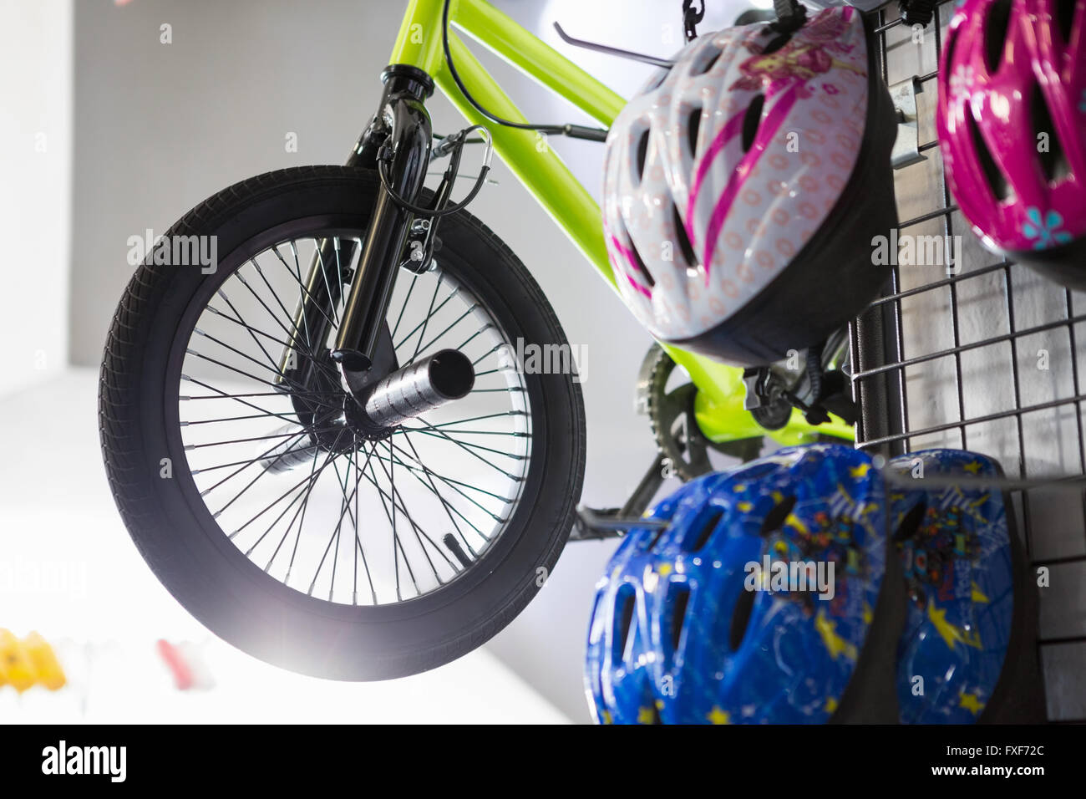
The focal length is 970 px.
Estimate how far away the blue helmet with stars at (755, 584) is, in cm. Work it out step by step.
Edges: (598, 582), (883, 582)
Physical size: about 23.9 cm
Apparent size = 883 - 598 = 285 px
Depth = focal length * physical size / apparent size = 970 * 23.9 / 285 = 81.3 cm
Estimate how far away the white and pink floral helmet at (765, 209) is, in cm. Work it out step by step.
Edges: (748, 24), (748, 367)
Physical size: about 30.4 cm
Apparent size = 367 - 24 = 343 px
Depth = focal length * physical size / apparent size = 970 * 30.4 / 343 = 86.0 cm
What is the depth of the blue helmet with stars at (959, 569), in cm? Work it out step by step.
Edges: (949, 448), (959, 725)
Physical size: about 24.0 cm
Apparent size = sqrt((959 - 949)^2 + (725 - 448)^2) = 277 px
Depth = focal length * physical size / apparent size = 970 * 24.0 / 277 = 84.0 cm
